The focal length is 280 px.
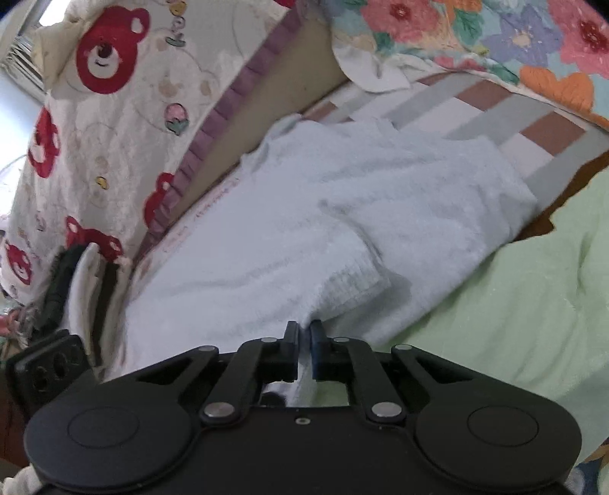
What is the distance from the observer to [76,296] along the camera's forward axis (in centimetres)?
52.9

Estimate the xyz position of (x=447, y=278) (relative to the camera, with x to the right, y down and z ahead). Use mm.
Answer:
(88, 8, 151)

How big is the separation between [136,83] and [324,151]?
48.1 cm

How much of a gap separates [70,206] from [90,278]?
0.787 ft

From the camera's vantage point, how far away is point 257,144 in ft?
1.988

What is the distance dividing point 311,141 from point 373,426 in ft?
1.387

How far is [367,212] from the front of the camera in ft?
0.909

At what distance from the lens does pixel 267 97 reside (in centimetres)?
52.9

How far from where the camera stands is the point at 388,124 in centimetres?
33.7

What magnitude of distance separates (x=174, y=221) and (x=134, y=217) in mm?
125

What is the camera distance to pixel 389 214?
0.837 ft

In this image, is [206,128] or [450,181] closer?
[450,181]

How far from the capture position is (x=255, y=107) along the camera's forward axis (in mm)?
544

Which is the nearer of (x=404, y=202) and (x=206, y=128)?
(x=404, y=202)

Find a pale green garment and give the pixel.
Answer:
(514, 305)

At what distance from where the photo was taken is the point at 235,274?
0.374 meters

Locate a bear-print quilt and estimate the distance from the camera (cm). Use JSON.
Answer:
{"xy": [114, 95], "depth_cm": 45.7}

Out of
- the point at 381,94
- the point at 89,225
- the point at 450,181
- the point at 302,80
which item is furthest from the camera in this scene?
the point at 89,225

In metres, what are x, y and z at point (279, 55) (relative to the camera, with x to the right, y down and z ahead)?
(-0.042, -0.432, 0.458)
